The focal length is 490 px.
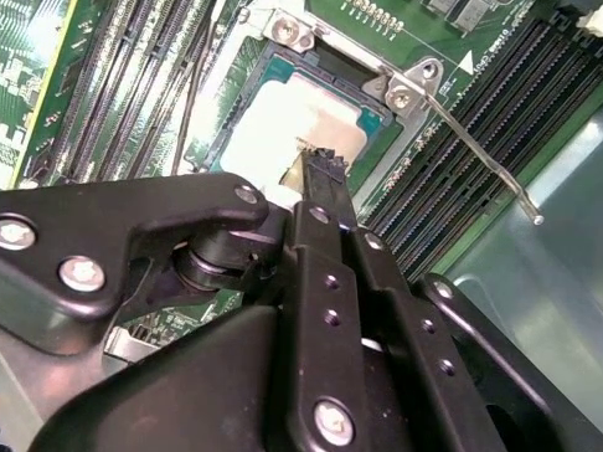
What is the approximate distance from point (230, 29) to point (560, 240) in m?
0.137

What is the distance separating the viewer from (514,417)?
0.102 meters

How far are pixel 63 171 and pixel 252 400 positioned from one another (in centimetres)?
14.5

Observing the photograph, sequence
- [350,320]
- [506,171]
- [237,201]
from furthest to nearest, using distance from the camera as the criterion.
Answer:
[506,171] > [237,201] > [350,320]

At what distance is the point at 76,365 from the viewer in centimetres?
6.8

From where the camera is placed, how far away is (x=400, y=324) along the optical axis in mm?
95

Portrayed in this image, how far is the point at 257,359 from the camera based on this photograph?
76 mm

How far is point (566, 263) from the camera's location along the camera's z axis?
172mm

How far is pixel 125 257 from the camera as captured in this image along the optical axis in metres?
0.077

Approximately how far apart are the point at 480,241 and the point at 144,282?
155 millimetres

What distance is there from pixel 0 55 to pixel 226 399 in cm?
15.5

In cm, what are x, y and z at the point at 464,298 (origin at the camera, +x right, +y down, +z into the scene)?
(4.0, 1.8, 12.4)

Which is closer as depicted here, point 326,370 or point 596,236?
point 326,370

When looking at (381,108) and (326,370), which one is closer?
(326,370)

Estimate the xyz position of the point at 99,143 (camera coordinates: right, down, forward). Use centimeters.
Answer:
(-7.4, -3.0, 17.6)

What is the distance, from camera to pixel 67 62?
0.463ft

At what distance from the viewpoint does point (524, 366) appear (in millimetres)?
107

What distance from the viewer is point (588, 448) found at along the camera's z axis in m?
0.091

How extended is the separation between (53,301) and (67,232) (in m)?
0.015

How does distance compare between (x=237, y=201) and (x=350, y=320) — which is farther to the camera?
(x=237, y=201)

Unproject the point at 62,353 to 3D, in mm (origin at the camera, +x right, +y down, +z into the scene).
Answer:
(-34, 18, 68)

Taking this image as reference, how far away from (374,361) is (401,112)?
0.346 ft

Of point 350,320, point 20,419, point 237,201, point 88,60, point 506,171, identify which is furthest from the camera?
point 506,171
